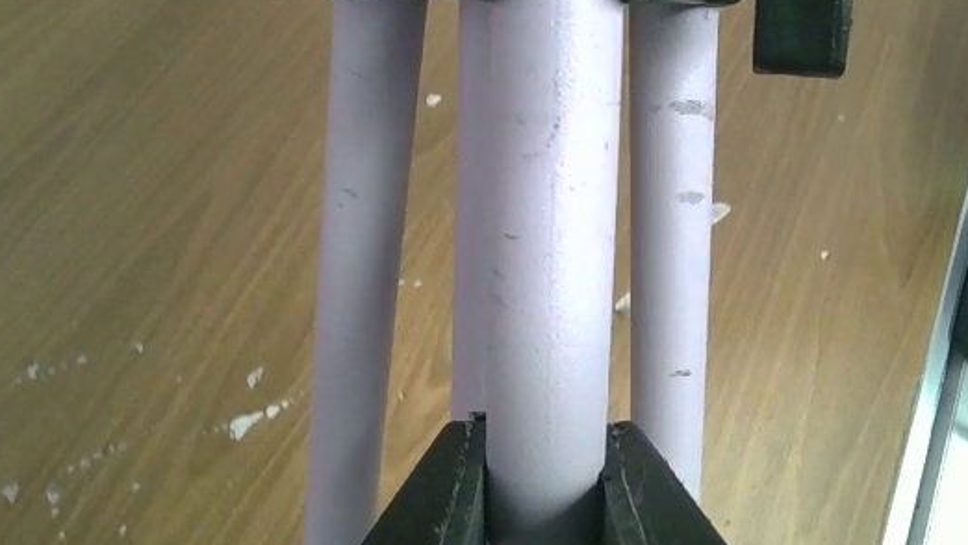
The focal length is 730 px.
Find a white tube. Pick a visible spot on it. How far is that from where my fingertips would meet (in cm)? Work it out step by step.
Where the fingertips would meet: pixel (544, 465), depth ≈ 9.5 cm
White tube: pixel (379, 30), depth ≈ 10.2 cm
Forward = object depth − fingertip depth = 10.2 − 9.5 = 0.7 cm
Right of the fingertips ≈ -2.3 cm
Down from the fingertips ≈ -5.9 cm
Straight-line distance = √(forward² + right² + down²) = √(0.7² + (-2.3)² + (-5.9)²) = 6.4 cm
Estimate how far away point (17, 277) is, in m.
0.299
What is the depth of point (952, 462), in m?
0.328
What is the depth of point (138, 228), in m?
0.315
